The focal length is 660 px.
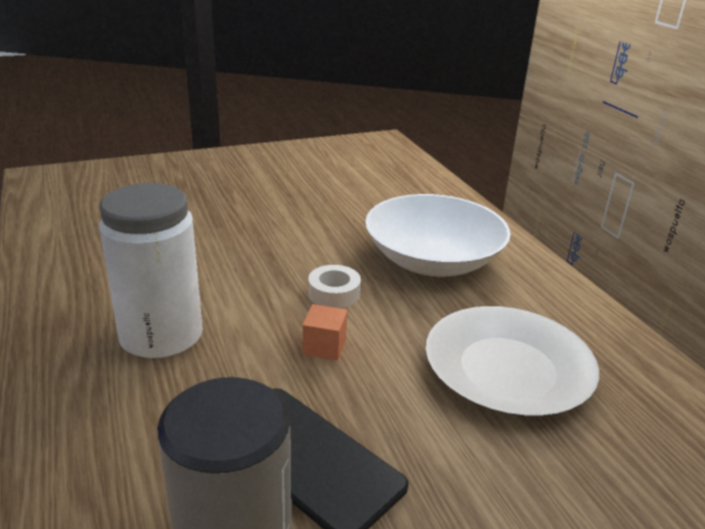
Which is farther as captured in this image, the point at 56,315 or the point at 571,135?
the point at 571,135

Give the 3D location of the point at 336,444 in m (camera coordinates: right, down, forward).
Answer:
(-0.012, 0.134, 0.496)

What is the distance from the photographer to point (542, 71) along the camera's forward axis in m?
1.135

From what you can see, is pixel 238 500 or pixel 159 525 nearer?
pixel 238 500

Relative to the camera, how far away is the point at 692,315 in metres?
0.923

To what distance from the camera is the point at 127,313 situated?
556 mm

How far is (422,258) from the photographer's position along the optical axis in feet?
2.185

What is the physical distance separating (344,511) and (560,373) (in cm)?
24.2

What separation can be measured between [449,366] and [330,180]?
0.426 m

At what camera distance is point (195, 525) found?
0.370 meters

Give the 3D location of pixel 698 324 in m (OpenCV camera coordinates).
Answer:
(0.477, 0.082, 0.915)

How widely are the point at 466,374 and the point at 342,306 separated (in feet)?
0.484

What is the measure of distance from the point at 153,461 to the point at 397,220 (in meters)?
0.408

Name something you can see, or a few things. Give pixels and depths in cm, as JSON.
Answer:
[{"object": "phone", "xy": [337, 474], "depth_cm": 47.1}, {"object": "jar", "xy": [152, 268], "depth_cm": 53.1}, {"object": "can", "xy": [227, 457], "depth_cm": 34.9}]

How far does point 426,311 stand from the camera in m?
0.663

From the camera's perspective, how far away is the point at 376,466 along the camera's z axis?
479 mm

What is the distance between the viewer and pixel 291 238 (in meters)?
0.780

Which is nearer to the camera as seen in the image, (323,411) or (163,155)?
(323,411)
